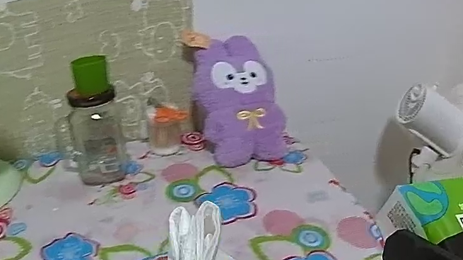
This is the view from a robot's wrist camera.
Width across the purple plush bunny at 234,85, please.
roughly 11.8 cm
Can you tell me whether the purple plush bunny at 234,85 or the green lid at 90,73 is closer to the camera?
the green lid
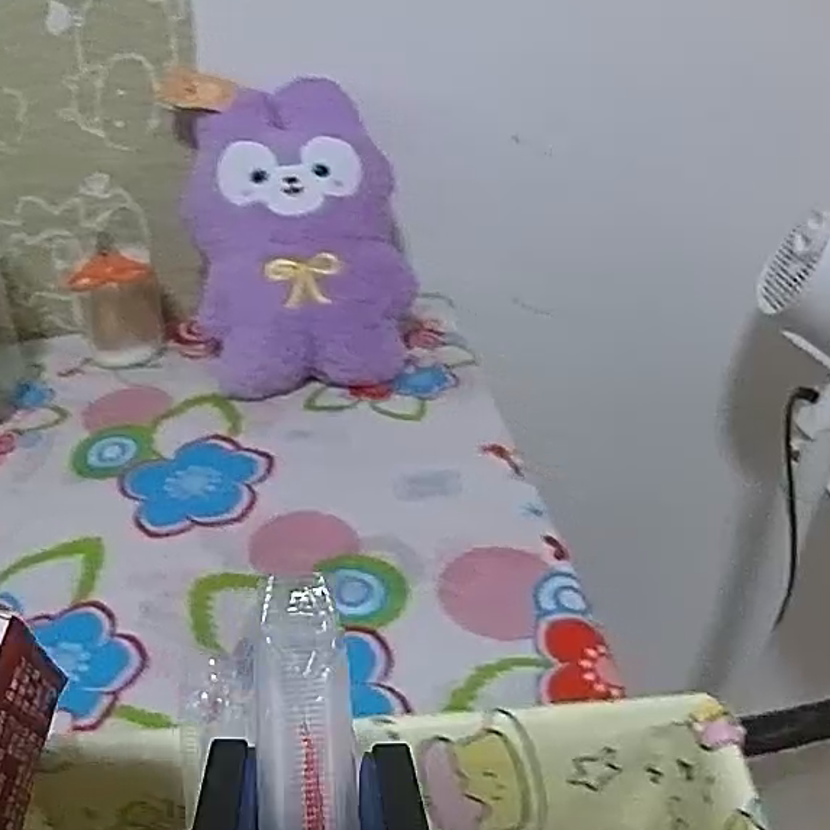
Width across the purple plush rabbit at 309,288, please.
roughly 12.3 cm
